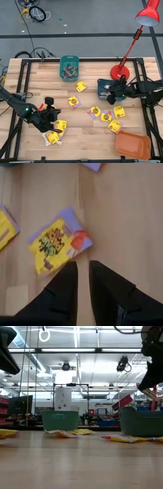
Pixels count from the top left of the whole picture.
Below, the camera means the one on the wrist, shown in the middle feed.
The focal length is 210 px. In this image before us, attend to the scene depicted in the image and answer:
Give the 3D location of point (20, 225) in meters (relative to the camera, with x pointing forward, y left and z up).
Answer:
(0.331, 0.099, 0.030)

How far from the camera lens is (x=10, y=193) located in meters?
0.37

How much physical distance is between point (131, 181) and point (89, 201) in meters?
0.06

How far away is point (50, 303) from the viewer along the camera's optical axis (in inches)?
2.50

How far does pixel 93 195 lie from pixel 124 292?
22.7cm

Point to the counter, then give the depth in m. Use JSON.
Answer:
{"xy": [157, 213], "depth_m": 0.238}

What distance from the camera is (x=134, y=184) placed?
0.855 feet

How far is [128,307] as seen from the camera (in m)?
0.06

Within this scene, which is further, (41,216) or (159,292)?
(41,216)

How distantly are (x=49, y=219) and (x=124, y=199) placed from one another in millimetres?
112

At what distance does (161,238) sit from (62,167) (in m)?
0.19

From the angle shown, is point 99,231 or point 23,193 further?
point 23,193

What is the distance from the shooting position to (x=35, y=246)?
0.29 m

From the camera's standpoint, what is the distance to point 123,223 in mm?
252

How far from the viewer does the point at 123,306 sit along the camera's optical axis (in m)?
0.06

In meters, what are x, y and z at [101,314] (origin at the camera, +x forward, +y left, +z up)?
(0.086, -0.008, -0.028)

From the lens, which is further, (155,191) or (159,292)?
(155,191)

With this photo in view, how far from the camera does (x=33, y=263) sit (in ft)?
0.97
